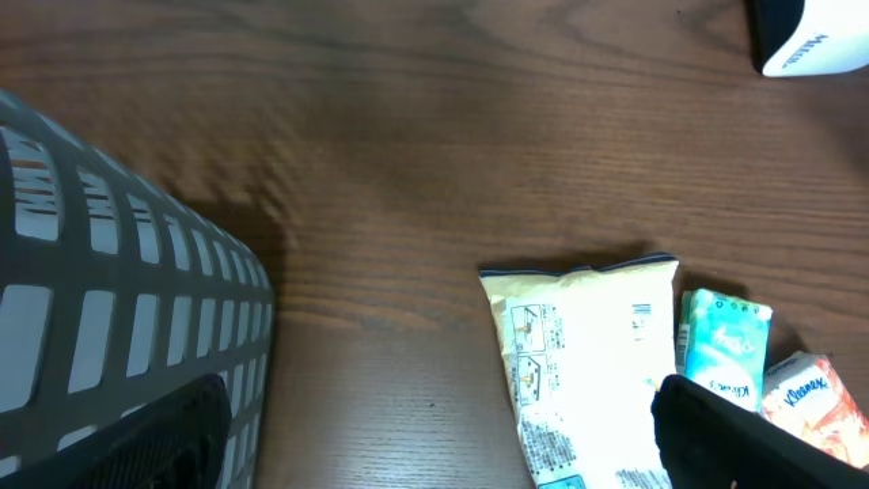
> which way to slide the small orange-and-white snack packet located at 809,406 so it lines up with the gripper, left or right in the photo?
left
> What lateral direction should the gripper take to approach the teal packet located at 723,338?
right
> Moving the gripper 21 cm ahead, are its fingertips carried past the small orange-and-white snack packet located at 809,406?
yes
